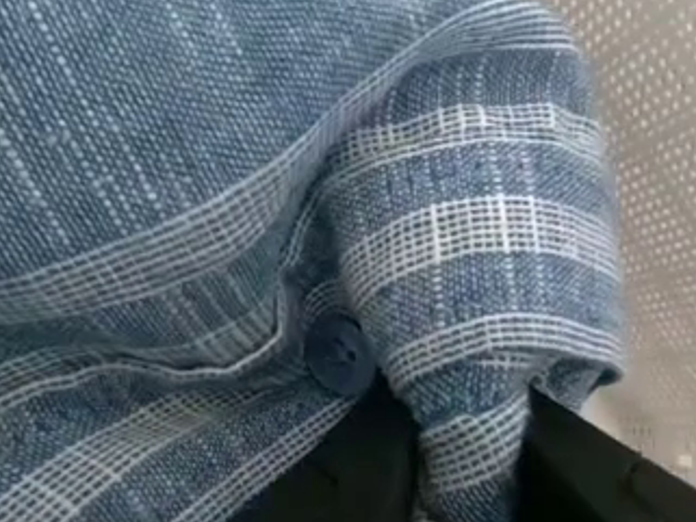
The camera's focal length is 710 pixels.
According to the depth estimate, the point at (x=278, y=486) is sixty-eight millimetres from the camera.
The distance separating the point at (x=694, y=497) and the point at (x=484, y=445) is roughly twenty-three millimetres.
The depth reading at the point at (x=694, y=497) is sixty-two millimetres.
